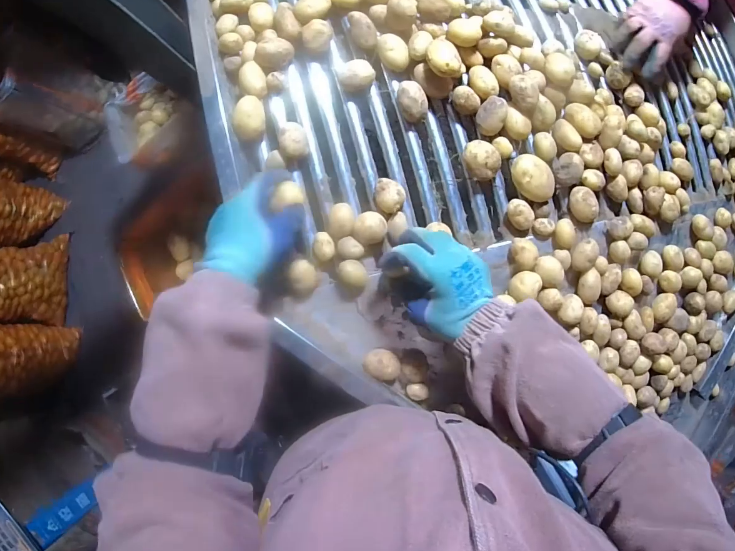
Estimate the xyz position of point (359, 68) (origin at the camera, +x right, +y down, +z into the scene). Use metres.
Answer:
(-0.007, -0.255, 0.422)

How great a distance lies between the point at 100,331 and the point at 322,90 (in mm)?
1469

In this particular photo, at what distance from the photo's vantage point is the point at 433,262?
1.192 feet

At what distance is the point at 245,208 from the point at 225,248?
0.05 metres

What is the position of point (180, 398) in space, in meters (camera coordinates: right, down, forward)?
(-0.155, 0.099, 0.279)

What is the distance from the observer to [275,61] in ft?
1.38

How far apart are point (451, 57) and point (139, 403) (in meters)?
0.48

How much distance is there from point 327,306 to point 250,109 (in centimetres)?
26.7

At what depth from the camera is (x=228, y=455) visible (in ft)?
0.98

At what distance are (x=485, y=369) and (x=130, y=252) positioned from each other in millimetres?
698

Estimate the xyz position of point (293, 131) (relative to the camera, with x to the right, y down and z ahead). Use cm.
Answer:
(-8.6, -17.5, 43.4)

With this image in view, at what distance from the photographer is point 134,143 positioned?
65.6 cm

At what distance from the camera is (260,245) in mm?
351

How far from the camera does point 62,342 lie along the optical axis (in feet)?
3.85

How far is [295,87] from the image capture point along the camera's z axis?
46.5cm

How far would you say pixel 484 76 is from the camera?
413 millimetres

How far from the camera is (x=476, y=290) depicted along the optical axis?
0.37 meters
